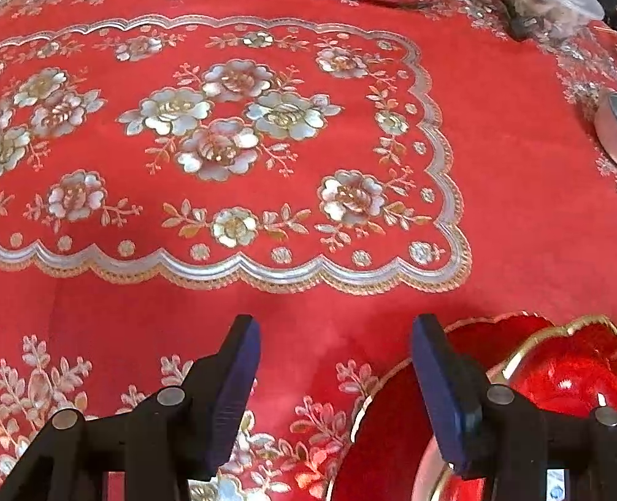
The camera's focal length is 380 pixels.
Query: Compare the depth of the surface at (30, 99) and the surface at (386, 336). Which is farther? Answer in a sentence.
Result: Comparing the surface at (30, 99) with the surface at (386, 336), the object at greater depth is the surface at (30, 99).
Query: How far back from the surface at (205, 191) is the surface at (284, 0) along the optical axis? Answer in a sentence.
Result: Seen from the camera, the surface at (284, 0) lies further off than the surface at (205, 191) by about 10.0 cm.
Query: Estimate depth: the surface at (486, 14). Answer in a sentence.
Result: Along the camera's viewing axis, the surface at (486, 14) is 40.0 cm out.
